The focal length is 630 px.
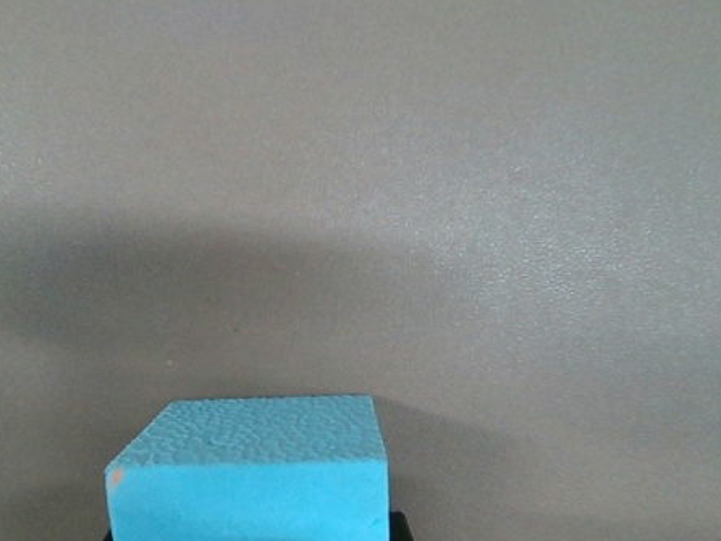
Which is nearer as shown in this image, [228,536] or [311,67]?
[228,536]

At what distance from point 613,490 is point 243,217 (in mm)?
133

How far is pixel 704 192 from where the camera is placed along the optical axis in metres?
0.182

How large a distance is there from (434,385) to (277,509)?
7.0cm

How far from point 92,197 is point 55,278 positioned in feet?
0.086

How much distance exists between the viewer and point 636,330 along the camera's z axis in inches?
7.18

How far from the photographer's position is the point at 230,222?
0.582ft

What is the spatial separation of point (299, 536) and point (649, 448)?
0.112 meters

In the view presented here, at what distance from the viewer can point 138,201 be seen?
0.579 feet

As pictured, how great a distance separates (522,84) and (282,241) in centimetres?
7.9

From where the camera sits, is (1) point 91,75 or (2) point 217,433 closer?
(2) point 217,433

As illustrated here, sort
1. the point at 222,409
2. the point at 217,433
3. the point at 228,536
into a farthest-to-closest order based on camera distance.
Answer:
the point at 222,409 → the point at 217,433 → the point at 228,536

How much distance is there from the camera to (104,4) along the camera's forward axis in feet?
0.573

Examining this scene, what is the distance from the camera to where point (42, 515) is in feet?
0.581

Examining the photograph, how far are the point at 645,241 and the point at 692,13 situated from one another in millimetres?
62

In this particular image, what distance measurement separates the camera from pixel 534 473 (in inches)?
7.18

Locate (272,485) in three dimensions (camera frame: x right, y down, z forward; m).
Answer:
(-0.018, 0.044, 0.124)

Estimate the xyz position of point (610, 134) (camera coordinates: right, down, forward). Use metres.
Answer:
(0.068, -0.037, 0.181)

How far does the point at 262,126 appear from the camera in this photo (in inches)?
6.98

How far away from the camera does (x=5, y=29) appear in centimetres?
17.4

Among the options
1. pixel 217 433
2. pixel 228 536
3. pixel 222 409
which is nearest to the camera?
pixel 228 536

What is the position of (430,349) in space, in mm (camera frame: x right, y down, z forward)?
(20, 23, 181)

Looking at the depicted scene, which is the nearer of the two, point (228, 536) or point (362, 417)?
point (228, 536)
